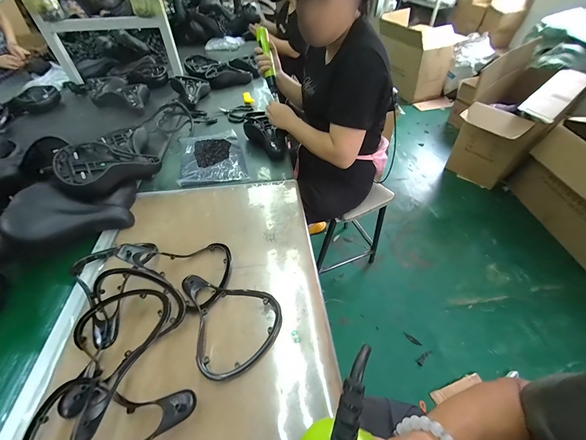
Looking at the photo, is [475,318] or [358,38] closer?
[358,38]

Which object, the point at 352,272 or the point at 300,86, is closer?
the point at 300,86

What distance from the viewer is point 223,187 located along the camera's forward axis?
0.81 m

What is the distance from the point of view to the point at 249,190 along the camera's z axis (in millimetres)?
808

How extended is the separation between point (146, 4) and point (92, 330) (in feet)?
4.55

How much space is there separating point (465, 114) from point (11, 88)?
2.97m

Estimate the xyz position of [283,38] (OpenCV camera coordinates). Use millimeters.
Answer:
(-63, -1233, 1753)

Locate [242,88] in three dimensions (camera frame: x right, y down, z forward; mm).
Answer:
(-272, -714, 1401)

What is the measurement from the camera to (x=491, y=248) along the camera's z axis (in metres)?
1.57

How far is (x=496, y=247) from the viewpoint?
157.6cm

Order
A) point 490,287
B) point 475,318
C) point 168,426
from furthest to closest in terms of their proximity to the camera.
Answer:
point 490,287, point 475,318, point 168,426

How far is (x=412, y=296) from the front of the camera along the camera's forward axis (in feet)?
4.34

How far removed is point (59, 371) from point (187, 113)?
35.35 inches

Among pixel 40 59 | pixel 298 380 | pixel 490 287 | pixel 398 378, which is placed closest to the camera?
pixel 298 380

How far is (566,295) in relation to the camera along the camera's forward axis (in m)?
1.37

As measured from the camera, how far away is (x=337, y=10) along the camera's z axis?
64.4cm

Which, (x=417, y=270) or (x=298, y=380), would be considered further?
(x=417, y=270)

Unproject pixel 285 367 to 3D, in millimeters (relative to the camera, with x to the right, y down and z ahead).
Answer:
(-13, 268, 468)

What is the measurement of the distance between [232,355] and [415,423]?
31.5cm

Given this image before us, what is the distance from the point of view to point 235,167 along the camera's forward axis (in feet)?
2.82

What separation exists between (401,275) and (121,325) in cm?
130.1

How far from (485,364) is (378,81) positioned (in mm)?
1235

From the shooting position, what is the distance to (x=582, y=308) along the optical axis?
1.30 metres
